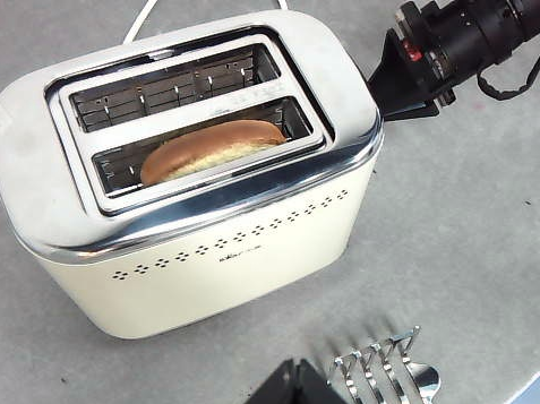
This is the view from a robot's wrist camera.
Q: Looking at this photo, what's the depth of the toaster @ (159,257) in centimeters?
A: 32.3
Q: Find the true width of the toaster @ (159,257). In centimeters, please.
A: 24.1
